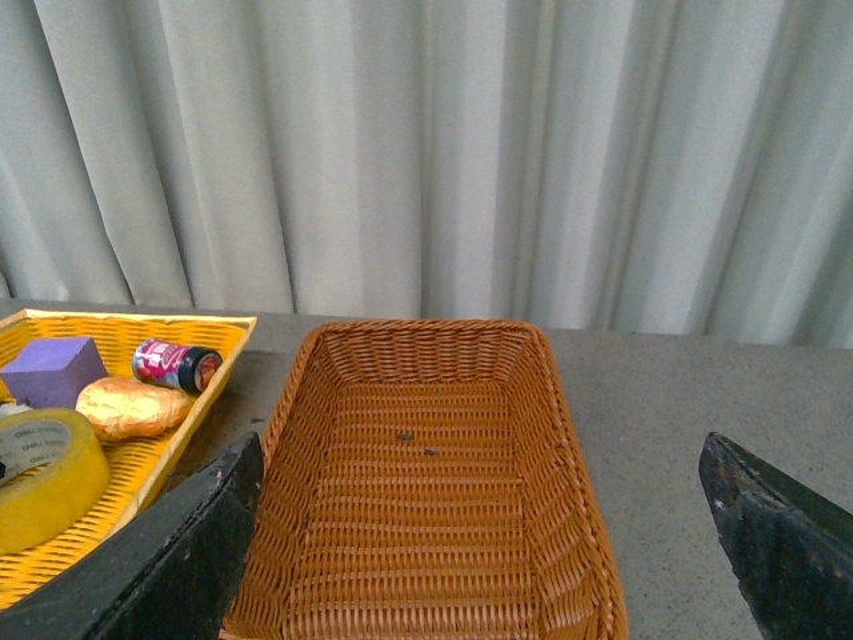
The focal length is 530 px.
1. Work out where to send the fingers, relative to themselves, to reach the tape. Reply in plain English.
The fingertips need to go 29.3 cm left, 23.8 cm down and 19.2 cm forward.
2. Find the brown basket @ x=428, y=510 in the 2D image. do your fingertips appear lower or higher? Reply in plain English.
The fingertips are higher in the 2D image.
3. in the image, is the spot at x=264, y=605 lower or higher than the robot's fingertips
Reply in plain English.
The spot at x=264, y=605 is lower in the image.
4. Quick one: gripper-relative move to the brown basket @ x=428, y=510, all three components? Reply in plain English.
Move 0.8 cm left, 26.2 cm down and 21.1 cm forward.
